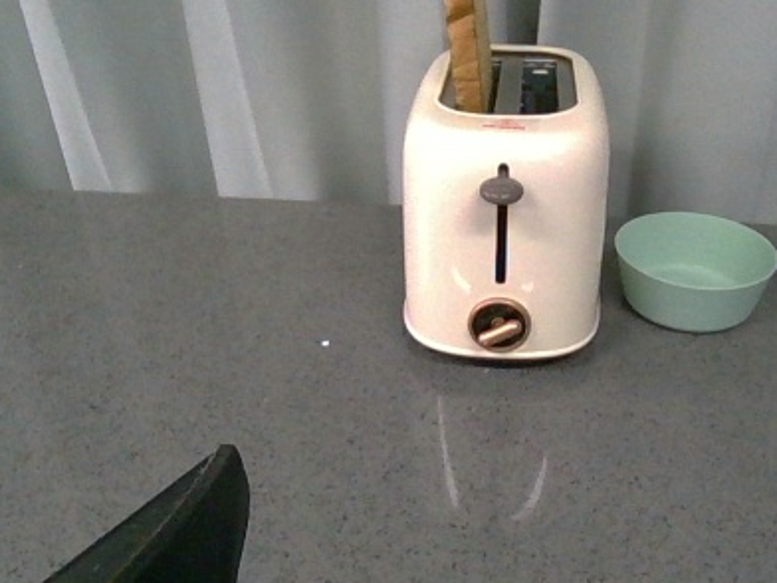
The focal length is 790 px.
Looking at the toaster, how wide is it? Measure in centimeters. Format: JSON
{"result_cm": 12.4}
